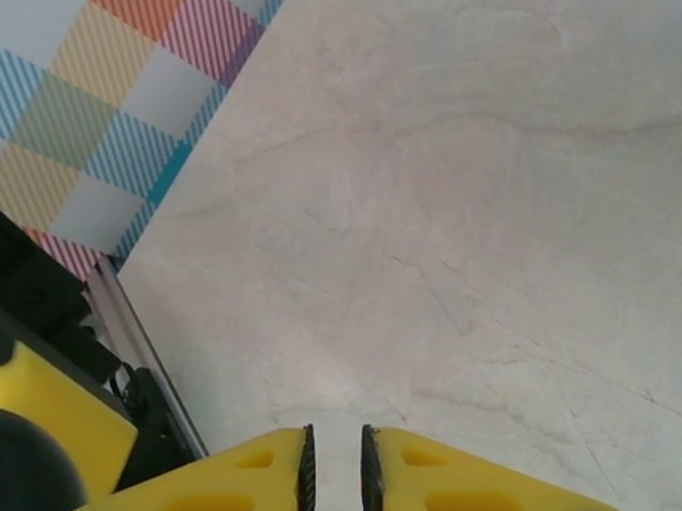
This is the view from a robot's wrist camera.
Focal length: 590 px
1. How much more distant from the viewpoint is the surface at (507, 76) than the surface at (645, 255)?
96 millimetres.
2. Which has more distance from the camera: the surface at (155, 242) or the surface at (523, 382)?
The surface at (155, 242).
3. Please verify whether the lens is less than 700 millimetres from the surface at (679, 8).
Yes.
4. Which one is less deep in the scene, the surface at (134, 301) or the surface at (249, 350)?
The surface at (249, 350).
5. Using depth, how far is the surface at (679, 8) from the surface at (249, 350)?
394 millimetres.
